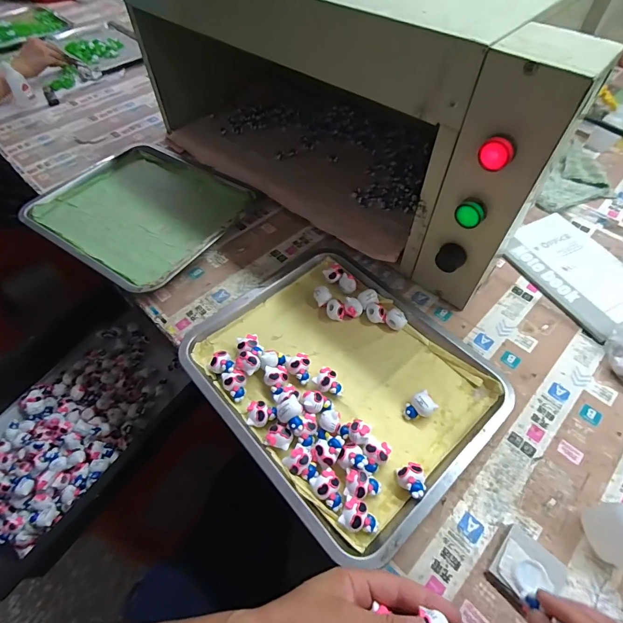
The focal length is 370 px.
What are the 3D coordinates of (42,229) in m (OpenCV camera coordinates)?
(-0.403, -0.122, 0.552)

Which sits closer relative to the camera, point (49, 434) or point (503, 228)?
point (503, 228)

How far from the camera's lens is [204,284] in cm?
50.4

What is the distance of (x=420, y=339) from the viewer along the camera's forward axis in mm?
448

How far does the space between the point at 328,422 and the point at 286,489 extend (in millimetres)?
74

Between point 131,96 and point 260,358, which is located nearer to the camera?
point 260,358

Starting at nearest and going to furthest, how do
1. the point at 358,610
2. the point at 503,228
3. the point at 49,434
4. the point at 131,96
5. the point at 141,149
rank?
the point at 358,610
the point at 503,228
the point at 49,434
the point at 141,149
the point at 131,96

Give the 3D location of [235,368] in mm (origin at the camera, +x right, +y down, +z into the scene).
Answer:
(-84, 63, 407)

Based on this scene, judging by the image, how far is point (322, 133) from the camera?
700mm

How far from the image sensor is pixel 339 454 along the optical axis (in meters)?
0.357

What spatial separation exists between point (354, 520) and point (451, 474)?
10.2cm

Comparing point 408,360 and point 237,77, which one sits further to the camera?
point 237,77

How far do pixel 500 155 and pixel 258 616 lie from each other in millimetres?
400

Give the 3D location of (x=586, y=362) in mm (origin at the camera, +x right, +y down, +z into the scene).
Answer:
(328, 60, 440)

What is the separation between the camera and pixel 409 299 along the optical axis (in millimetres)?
494

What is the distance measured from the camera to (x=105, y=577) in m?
0.912

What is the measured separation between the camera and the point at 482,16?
0.324 m

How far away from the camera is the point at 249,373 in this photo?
1.318 ft

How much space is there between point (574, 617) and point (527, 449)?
16.5 cm

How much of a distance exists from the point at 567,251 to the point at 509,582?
0.437 meters

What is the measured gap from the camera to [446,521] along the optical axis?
34.1 cm

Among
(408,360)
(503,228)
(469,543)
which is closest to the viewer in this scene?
(469,543)

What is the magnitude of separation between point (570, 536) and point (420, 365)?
203 millimetres
